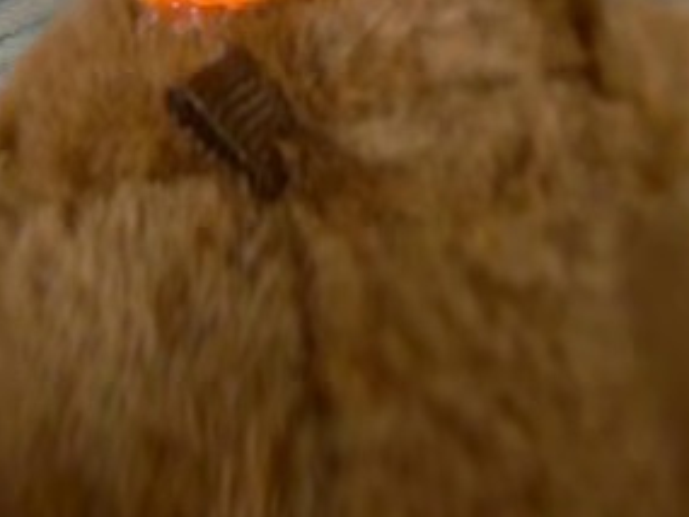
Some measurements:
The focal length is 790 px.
Estimate the distance that separates the spot at [134, 344] and the spot at [540, 402]. Use cm.
3.7 centimeters
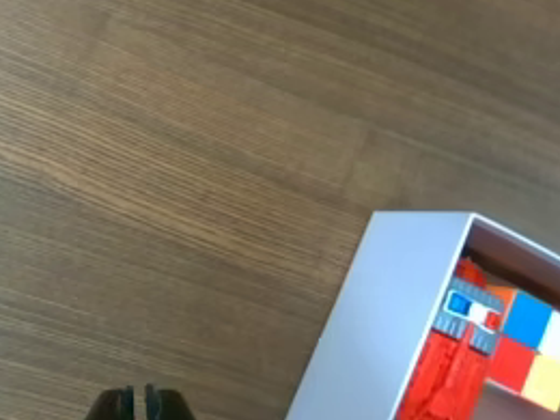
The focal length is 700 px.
Estimate the distance that separates the spot at [276, 253] and the spot at [520, 257]. Use cm.
12.2 centimeters
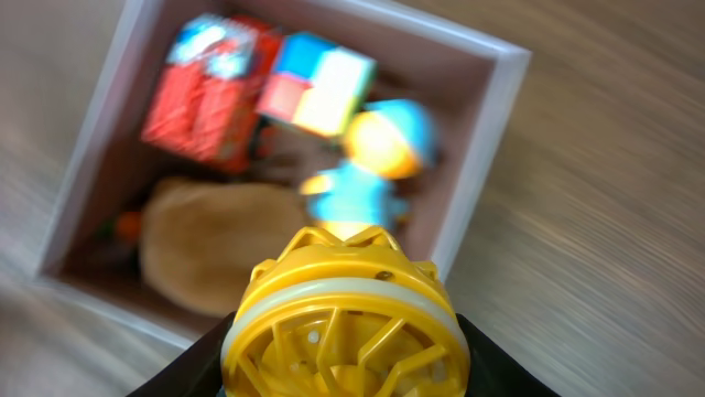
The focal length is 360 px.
Estimate the distance that separates the spot at [411, 41] and the spot at [131, 130]. Use cm.
17.4 centimeters
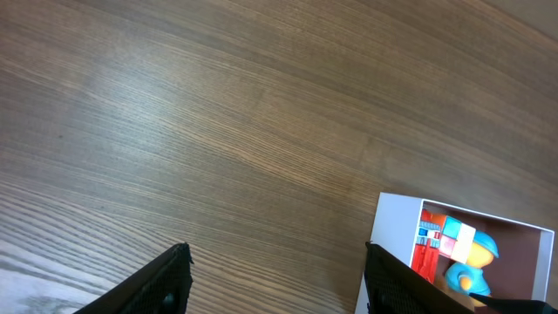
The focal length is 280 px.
Estimate the distance that separates the spot at [386, 165] and the spot at [465, 233]. Use cm.
13.2 centimeters
